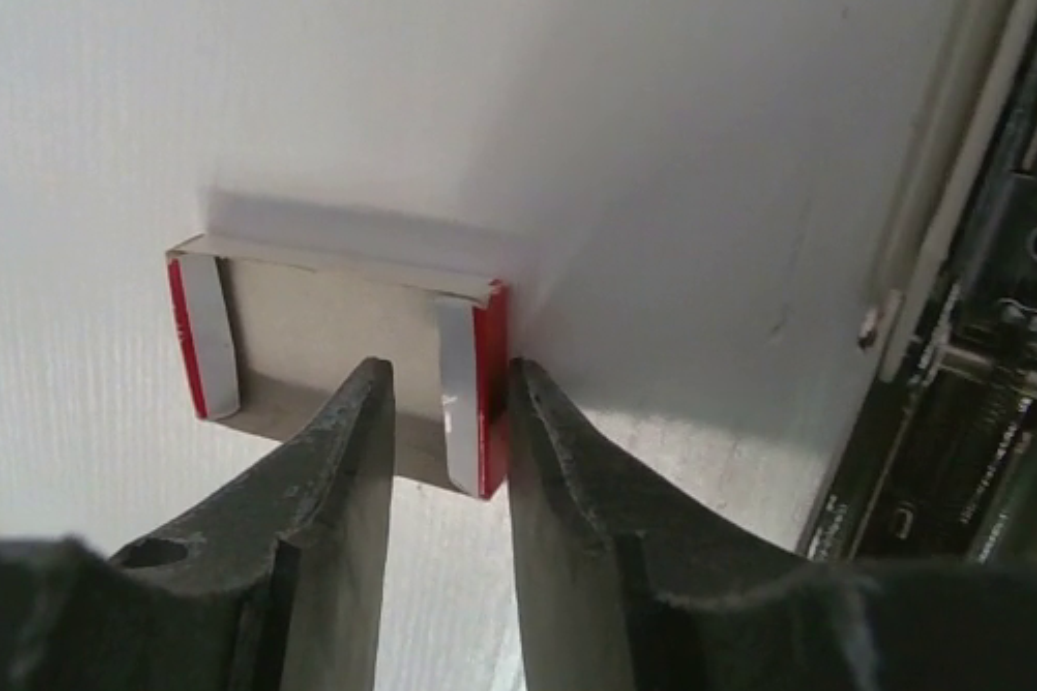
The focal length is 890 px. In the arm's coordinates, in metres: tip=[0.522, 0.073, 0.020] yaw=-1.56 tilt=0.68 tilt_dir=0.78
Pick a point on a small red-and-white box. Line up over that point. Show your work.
Small red-and-white box: pixel (284, 311)
Where the gripper would land: (448, 377)
Gap right in the picture ≈ -0.035 m
Gap up in the picture ≈ 0.004 m
Picture right, in the arm's axes = (cos(yaw), sin(yaw)) = (cos(-1.56), sin(-1.56)) = (0.011, -1.000)
Picture up, in the arm's axes = (-sin(yaw), cos(yaw)) = (1.000, 0.011)
Move = gap right × picture right + gap up × picture up = -0.035 × (0.011, -1.000) + 0.004 × (1.000, 0.011) = (0.004, 0.035) m
Goal = tip + move = (0.522, 0.073) + (0.004, 0.035) = (0.526, 0.108) m
Distance to move = √(0.004² + 0.035²) = 0.035 m
Lined up before moving (within 0.02 m)? 0.035 ≥ 0.02, so no
